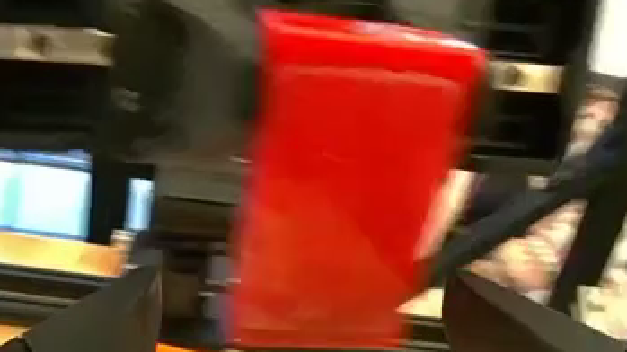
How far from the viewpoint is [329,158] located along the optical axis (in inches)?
3.85

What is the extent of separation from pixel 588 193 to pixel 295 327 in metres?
0.48

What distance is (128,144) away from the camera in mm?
162

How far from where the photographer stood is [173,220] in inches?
18.53

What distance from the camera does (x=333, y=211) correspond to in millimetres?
102

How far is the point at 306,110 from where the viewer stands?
0.09 metres

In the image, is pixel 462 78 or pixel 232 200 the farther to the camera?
pixel 232 200

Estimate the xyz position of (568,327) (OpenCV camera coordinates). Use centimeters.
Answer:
(3.4, 2.0, 8.2)

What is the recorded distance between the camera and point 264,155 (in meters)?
0.10

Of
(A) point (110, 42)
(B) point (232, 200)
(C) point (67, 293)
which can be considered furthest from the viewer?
(C) point (67, 293)

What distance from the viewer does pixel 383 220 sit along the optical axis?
10.4 cm

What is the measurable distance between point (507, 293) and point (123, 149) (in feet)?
0.36

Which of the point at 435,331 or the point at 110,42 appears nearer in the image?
the point at 110,42

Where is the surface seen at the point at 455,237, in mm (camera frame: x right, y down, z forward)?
(127, 57, 548)

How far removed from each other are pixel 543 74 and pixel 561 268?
0.43m

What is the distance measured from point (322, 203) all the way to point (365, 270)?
0.02 meters

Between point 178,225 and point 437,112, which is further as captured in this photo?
point 178,225

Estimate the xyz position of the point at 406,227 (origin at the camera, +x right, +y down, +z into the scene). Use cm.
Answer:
(1.6, 0.9, 10.5)

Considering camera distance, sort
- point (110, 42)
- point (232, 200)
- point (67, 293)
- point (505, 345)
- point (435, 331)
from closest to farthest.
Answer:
1. point (505, 345)
2. point (110, 42)
3. point (232, 200)
4. point (67, 293)
5. point (435, 331)

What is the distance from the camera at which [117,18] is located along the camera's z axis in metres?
0.15

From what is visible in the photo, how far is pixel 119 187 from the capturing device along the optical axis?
877mm

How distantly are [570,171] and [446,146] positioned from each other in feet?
1.53

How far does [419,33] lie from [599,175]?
0.48 metres
